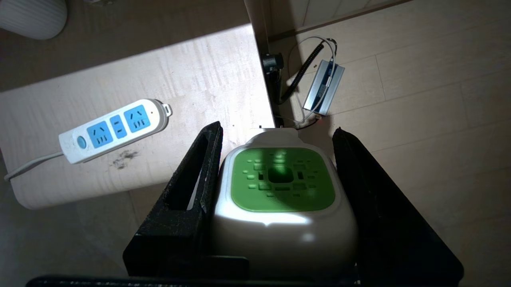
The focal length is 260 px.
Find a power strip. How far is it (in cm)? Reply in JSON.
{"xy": [139, 120], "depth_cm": 41.4}
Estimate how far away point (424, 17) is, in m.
1.09
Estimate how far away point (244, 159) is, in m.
0.10
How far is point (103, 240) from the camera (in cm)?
137.4
